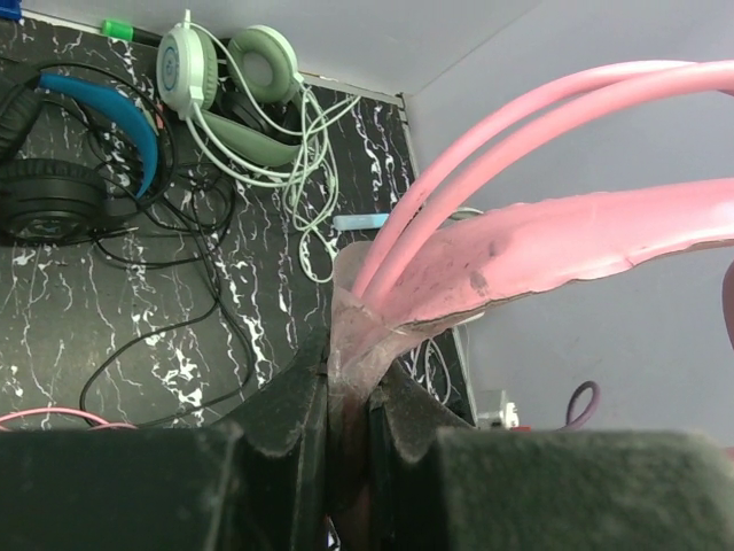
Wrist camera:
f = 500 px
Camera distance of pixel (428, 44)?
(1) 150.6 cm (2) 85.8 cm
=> 2
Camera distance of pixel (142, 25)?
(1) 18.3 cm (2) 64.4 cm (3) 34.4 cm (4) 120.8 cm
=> 2
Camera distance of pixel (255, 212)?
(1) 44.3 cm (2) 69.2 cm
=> 2
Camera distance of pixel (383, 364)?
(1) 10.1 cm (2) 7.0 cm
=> 1
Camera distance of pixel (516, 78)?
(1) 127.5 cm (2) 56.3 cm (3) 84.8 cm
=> 3
